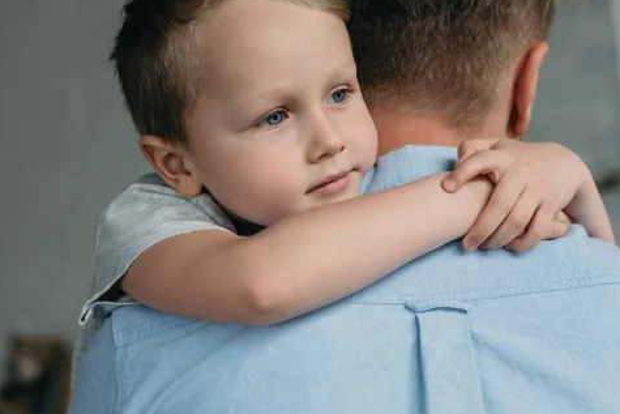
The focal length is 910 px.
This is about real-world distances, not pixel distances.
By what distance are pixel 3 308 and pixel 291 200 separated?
3.05 metres

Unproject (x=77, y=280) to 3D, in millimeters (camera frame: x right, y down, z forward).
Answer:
(-900, 283, 3518)

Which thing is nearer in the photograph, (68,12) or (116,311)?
(116,311)

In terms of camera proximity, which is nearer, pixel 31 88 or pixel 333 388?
pixel 333 388

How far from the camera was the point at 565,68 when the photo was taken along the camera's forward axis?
8.80 ft

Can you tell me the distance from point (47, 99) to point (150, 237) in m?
2.97

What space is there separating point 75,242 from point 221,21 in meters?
2.78

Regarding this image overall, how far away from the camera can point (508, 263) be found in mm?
788

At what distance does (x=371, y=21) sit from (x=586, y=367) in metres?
0.49

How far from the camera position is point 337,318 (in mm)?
747

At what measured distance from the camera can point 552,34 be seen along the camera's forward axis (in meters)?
2.69

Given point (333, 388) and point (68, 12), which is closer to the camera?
point (333, 388)

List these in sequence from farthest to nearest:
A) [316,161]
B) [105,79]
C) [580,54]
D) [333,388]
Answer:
[105,79] > [580,54] > [316,161] > [333,388]

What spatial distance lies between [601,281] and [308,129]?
31 cm

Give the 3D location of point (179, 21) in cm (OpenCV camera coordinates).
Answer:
(-13, -19, 92)

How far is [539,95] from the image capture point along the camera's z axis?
271cm

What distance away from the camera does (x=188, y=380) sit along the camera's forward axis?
745 mm

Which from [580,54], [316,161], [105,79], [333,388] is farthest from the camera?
[105,79]

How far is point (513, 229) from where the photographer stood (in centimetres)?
78

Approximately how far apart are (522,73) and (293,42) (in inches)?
12.8

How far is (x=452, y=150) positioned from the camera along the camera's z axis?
894 millimetres

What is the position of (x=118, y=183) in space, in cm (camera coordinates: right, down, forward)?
(-73, -9, 347)

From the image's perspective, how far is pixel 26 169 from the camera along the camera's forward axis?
3662 millimetres
